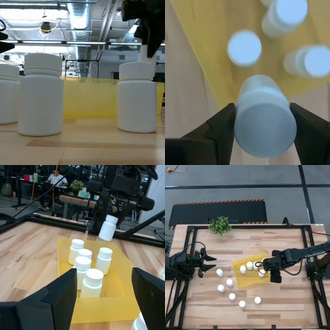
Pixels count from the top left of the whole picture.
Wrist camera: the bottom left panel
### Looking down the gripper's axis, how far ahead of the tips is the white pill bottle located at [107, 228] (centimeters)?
32.0

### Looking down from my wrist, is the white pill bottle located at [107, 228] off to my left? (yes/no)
no

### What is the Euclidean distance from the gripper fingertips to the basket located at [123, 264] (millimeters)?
311

